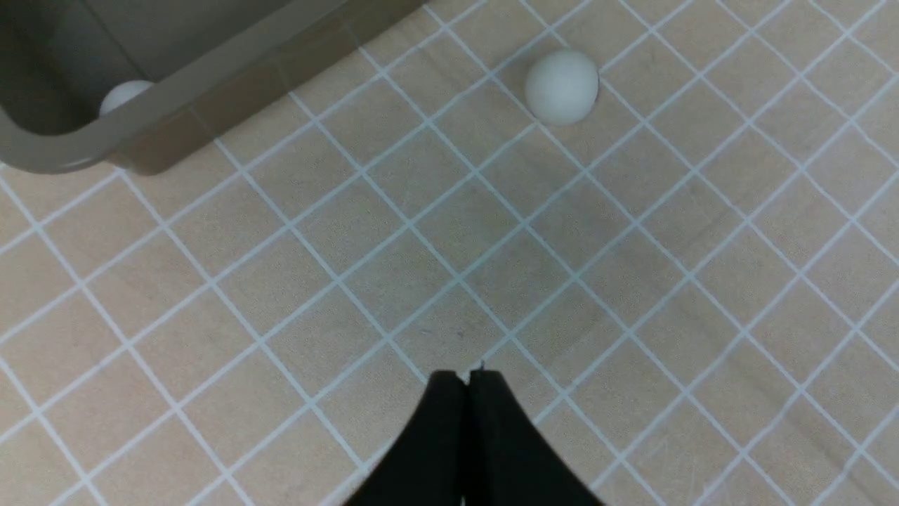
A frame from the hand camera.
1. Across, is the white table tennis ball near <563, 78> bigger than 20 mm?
Yes.
